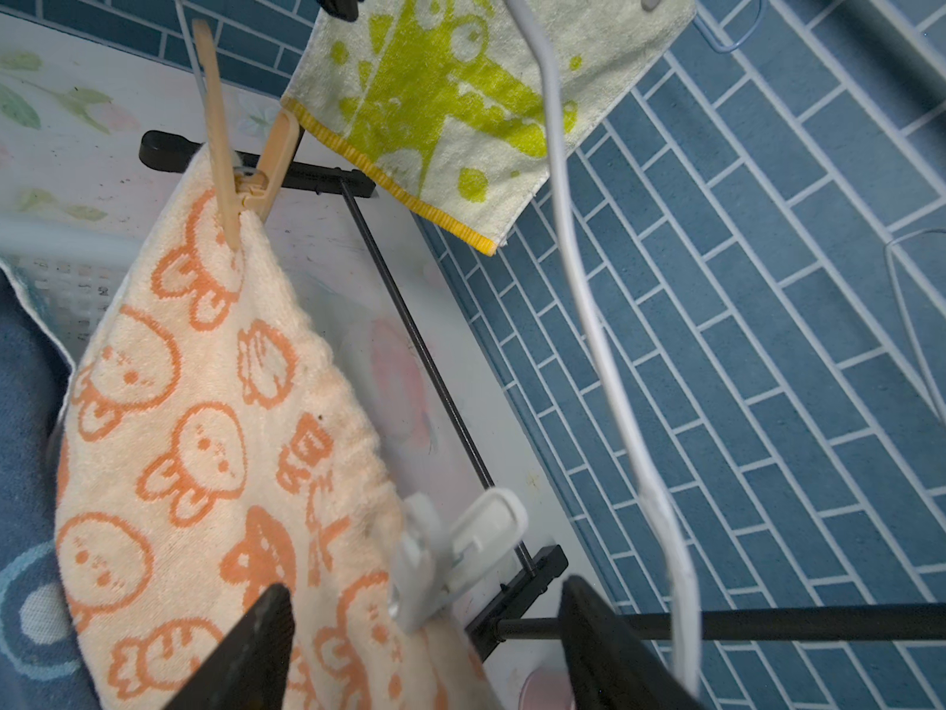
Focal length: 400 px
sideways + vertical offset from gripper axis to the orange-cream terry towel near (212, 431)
left 111 millimetres / down 36 millimetres
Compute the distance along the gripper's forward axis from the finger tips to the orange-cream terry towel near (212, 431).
approx. 114 millimetres
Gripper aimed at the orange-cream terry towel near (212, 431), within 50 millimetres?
no
